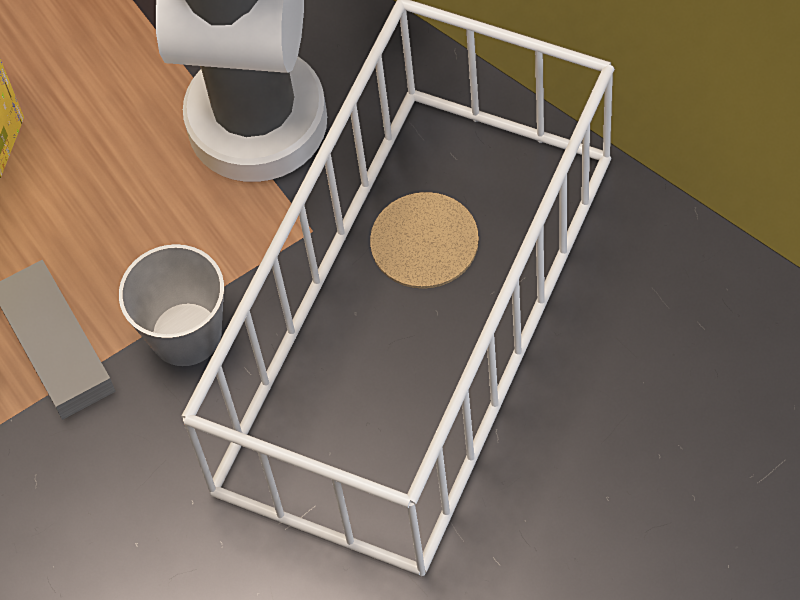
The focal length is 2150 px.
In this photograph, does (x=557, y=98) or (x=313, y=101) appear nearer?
(x=313, y=101)

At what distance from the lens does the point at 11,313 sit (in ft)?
5.801

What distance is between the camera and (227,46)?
1691mm

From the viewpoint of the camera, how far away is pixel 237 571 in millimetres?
1674

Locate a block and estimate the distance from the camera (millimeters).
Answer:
(53, 340), 1754 millimeters

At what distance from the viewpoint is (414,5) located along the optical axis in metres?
1.743

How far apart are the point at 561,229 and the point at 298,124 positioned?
0.250 m

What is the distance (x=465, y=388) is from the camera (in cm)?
157.7

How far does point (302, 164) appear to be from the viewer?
184.2 cm

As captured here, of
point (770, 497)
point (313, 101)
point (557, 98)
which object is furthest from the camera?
point (557, 98)

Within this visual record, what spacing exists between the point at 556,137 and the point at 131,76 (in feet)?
1.256

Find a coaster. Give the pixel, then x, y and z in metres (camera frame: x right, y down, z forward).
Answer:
[424,240], at (0.021, -0.050, 1.799)

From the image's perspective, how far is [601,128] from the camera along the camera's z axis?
2.708 meters

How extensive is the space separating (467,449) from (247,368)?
204 mm

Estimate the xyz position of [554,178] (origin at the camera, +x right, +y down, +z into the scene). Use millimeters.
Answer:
(119, -94, 1657)

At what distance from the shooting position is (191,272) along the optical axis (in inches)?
68.91

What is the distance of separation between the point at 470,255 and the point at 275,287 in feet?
0.540

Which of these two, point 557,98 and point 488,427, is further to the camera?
point 557,98

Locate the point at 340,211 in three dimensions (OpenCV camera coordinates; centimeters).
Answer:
(-4.9, -7.3, 176.9)
